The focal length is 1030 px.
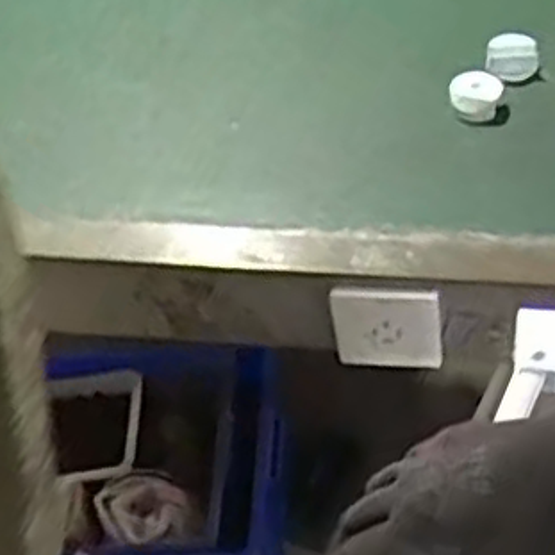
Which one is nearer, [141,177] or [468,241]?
[468,241]

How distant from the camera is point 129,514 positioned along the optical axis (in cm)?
148.3

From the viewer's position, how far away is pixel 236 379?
1.694 m

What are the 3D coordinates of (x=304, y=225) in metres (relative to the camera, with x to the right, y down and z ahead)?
(0.023, -0.043, 0.874)

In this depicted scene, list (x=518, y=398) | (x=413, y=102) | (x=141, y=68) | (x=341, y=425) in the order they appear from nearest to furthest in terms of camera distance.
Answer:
(x=518, y=398) < (x=413, y=102) < (x=141, y=68) < (x=341, y=425)

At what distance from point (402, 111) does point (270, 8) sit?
313 mm

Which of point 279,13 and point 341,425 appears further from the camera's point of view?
point 341,425

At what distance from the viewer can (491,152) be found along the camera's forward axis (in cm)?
89.7

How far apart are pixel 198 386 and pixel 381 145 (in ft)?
2.789

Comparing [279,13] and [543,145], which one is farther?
[279,13]

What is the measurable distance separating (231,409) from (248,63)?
29.29 inches

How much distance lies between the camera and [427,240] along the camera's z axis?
0.840 m

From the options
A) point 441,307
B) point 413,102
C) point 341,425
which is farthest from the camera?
point 341,425

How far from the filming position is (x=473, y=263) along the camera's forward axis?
810 mm

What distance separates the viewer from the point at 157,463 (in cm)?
171.2

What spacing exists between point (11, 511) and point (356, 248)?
592mm

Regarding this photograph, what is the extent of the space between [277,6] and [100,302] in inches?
17.09

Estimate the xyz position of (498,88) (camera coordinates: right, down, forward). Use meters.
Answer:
(0.204, -0.174, 0.945)

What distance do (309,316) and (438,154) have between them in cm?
18.1

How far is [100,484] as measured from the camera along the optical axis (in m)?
1.511

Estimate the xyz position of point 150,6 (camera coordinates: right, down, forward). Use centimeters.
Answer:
(-14.1, -30.6, 121.0)

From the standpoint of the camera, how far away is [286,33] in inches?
44.15

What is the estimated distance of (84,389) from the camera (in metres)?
1.670
